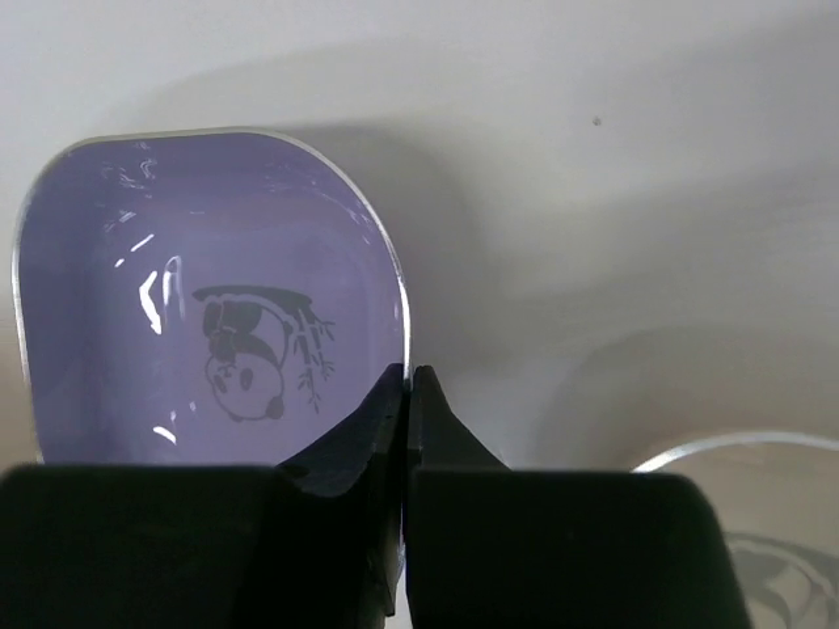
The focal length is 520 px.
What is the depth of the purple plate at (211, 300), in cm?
16.6
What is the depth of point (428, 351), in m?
0.175
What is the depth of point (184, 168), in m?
0.160
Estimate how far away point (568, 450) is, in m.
0.172
